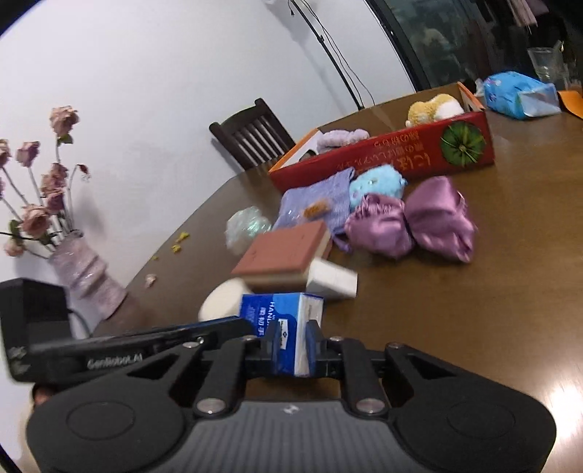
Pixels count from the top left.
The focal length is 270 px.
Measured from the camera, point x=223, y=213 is 65.7 centimeters away.
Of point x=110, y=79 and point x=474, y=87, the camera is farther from point x=474, y=87.
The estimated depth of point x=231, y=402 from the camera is 6.0 centimeters.
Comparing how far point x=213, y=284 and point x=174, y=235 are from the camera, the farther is point x=174, y=235.
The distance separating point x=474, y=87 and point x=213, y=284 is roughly 163.7 centimeters.
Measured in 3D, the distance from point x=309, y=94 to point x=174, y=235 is 130.4 centimeters.
